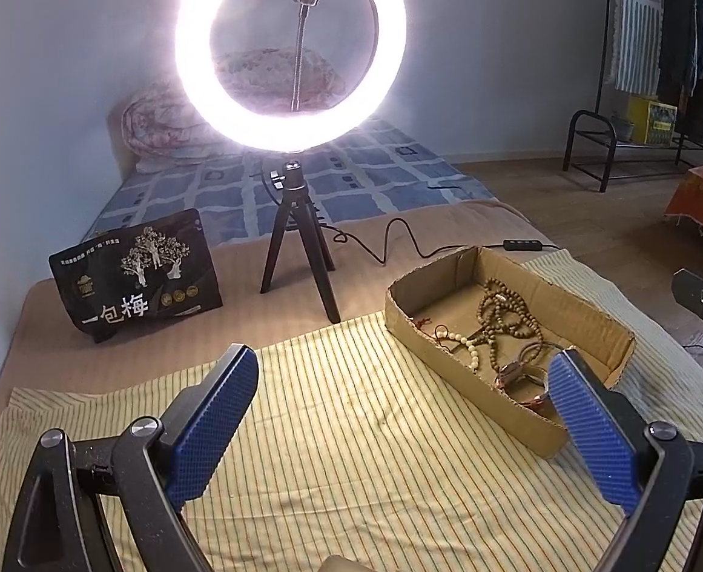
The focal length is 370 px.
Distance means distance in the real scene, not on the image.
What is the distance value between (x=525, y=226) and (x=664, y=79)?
7.021ft

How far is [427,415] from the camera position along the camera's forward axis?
0.360 metres

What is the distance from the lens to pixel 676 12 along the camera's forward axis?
1.039 m

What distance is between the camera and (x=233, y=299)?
53.9 centimetres

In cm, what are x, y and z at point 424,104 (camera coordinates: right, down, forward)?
(34.8, -90.3, 168.5)

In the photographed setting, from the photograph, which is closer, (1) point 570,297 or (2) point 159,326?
(1) point 570,297

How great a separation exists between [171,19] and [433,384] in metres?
1.618

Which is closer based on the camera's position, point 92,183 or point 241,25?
point 92,183

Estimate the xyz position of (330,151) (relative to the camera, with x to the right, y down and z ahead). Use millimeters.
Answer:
(-73, -419, 1120)

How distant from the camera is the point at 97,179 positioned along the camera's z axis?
87.2 cm

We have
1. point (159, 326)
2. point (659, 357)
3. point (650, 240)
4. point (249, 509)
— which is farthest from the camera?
point (650, 240)

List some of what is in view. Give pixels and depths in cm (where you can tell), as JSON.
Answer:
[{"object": "shallow cardboard tray", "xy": [416, 328]}, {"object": "black tripod", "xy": [317, 262], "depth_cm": 47.5}, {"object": "yellow striped cloth", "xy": [374, 471], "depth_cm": 31.7}, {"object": "black printed bag", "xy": [135, 274], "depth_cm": 44.0}]

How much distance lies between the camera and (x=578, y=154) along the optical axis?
1966mm

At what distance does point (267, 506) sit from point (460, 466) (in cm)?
17.9

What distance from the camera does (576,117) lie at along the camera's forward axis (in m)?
1.616

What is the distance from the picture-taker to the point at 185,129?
102.5cm

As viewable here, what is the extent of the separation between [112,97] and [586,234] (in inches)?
71.47

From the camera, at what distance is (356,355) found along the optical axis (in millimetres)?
435
